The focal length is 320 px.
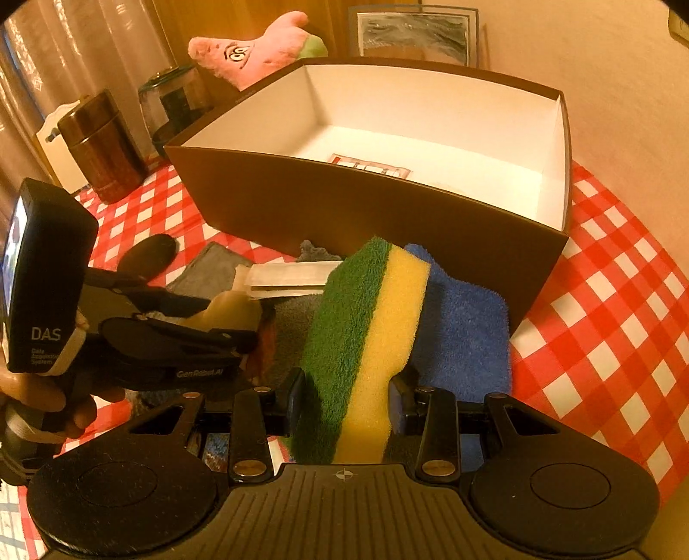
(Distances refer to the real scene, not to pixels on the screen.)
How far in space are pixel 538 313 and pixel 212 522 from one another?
26.3 cm

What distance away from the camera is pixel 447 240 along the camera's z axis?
178 millimetres

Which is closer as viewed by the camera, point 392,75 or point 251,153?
point 251,153

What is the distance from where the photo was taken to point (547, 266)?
14.7 centimetres

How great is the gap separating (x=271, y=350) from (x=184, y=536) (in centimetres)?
21.2

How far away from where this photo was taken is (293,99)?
1.231ft

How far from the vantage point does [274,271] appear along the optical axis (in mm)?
246

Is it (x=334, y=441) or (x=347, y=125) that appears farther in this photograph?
(x=347, y=125)

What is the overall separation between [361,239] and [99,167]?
484 mm

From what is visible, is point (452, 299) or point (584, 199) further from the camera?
point (584, 199)

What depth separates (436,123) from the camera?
348mm

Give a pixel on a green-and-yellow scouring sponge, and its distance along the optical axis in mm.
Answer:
(366, 336), 118 mm

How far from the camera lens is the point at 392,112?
0.37 metres

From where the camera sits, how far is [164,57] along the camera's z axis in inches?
34.04

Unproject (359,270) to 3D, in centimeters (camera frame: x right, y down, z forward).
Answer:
(0.6, -1.1, 13.2)

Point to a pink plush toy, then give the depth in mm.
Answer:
(254, 52), 385 mm

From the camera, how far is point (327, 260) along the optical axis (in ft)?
0.82

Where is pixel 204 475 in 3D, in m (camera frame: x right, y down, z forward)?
(-0.027, 0.035, 0.052)

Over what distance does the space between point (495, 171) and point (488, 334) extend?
0.25 meters

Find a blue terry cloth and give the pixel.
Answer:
(465, 328)
